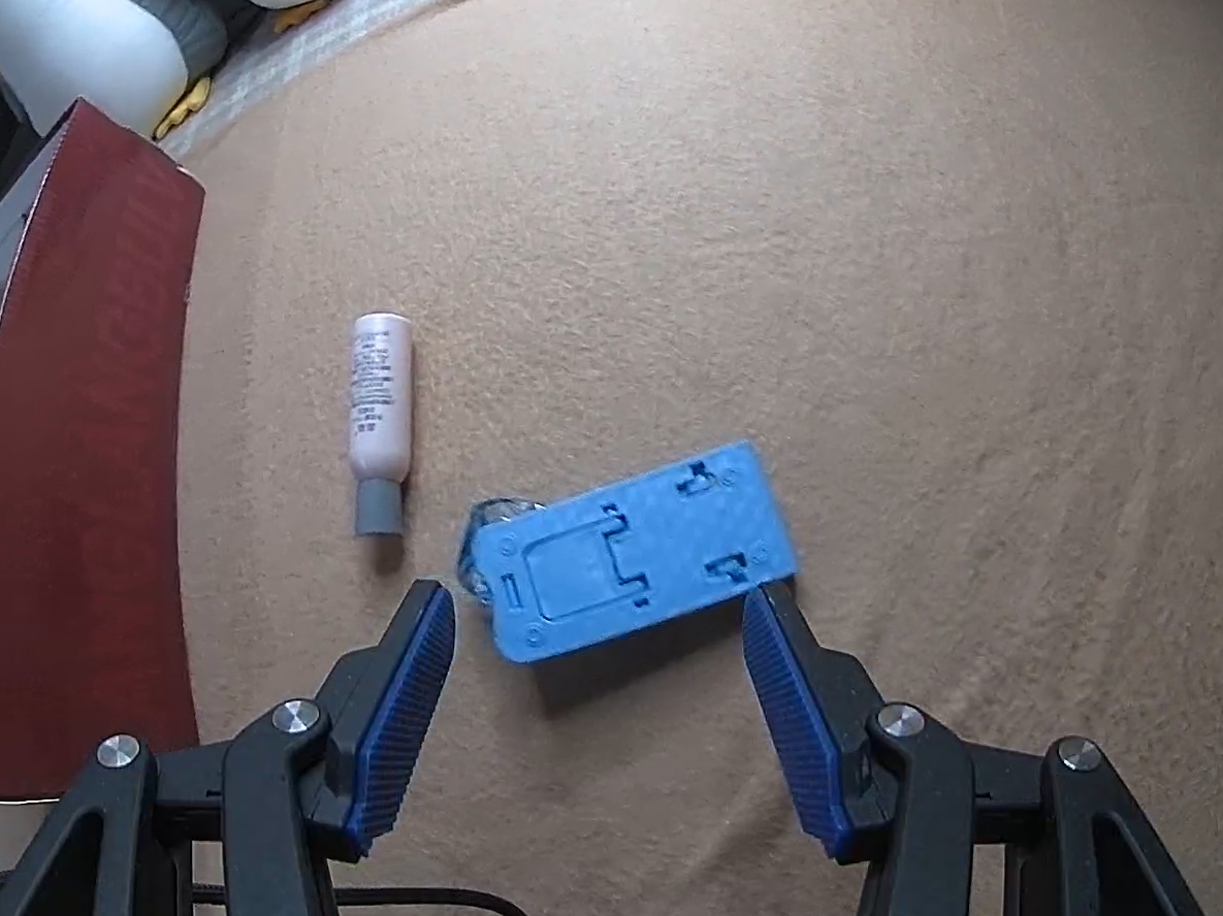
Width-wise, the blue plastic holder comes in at 0.037 metres.
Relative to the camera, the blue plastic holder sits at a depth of 0.157 metres.
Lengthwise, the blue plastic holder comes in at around 0.075 metres.
